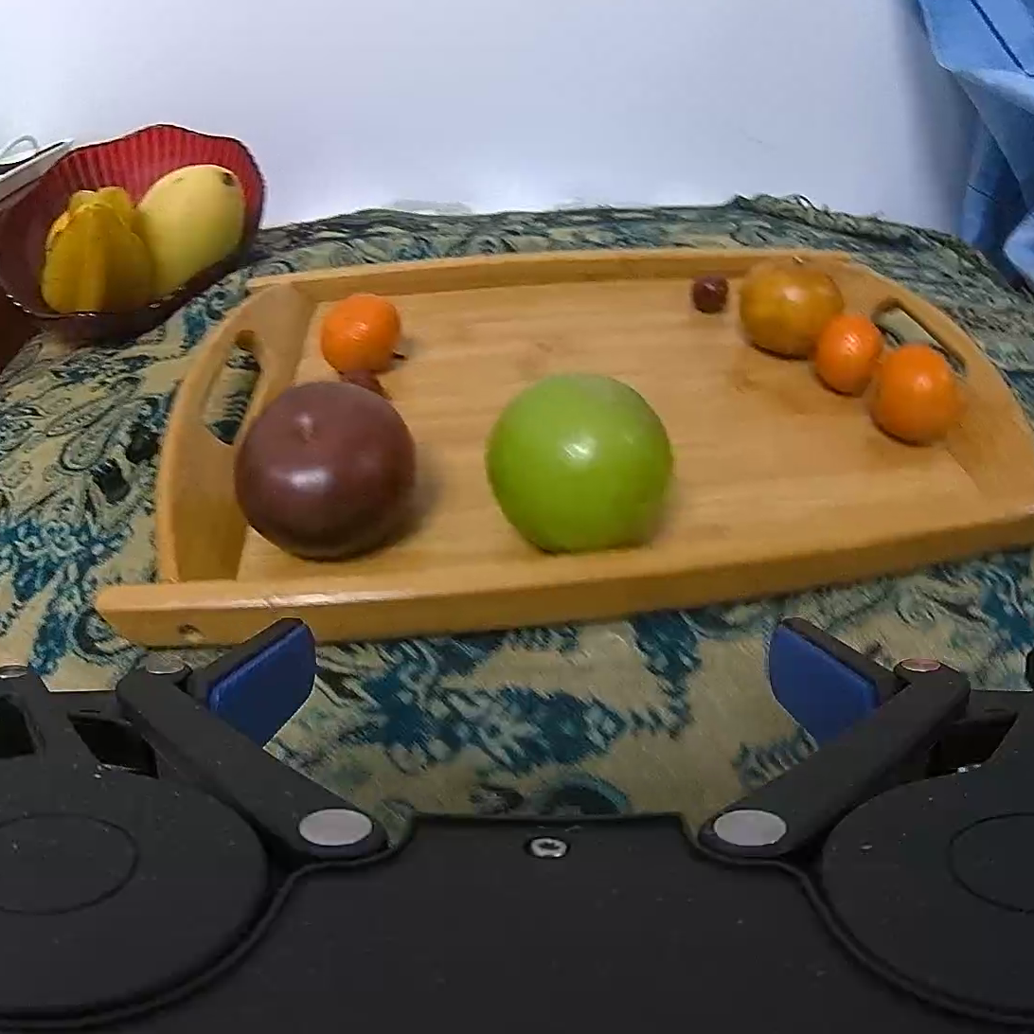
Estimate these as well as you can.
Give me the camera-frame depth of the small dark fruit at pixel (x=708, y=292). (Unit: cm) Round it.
~38 centimeters

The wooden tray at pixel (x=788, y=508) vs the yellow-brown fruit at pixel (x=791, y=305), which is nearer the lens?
The wooden tray

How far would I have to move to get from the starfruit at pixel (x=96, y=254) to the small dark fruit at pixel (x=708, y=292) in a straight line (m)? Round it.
~0.37 meters

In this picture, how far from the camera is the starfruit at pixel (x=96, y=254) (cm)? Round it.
~36 centimeters

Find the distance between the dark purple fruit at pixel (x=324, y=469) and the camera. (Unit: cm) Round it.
~22 centimeters

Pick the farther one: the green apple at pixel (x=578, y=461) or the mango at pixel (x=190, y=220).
The mango

